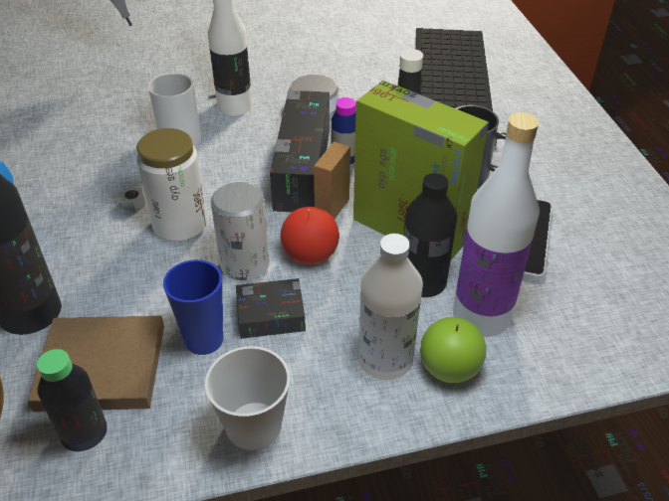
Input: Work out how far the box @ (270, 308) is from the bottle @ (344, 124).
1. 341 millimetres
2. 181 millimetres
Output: 1. 341 millimetres
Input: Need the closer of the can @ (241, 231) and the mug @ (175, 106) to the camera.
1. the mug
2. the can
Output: 2. the can
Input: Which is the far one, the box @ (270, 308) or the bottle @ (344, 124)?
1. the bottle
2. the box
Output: 1. the bottle
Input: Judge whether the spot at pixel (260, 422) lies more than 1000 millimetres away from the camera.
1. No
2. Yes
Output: 1. No
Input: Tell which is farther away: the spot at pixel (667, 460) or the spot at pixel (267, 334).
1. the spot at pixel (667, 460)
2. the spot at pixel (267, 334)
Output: 1. the spot at pixel (667, 460)
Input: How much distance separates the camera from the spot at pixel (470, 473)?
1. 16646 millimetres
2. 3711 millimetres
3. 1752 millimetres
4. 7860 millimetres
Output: 3. 1752 millimetres
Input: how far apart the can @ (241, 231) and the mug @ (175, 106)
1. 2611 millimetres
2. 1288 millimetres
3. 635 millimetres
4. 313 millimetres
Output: 4. 313 millimetres
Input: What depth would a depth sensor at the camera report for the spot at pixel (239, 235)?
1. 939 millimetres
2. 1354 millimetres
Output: 1. 939 millimetres
